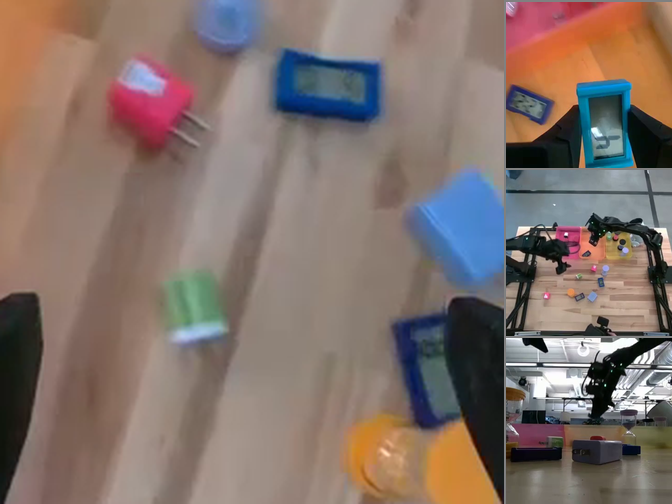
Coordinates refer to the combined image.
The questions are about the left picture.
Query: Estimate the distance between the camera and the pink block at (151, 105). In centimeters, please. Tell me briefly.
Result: Somewhere near 35.8 cm.
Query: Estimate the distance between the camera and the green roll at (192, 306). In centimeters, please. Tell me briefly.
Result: Somewhere near 34.7 cm.
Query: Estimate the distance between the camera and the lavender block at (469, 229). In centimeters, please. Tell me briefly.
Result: Somewhere near 39.1 cm.
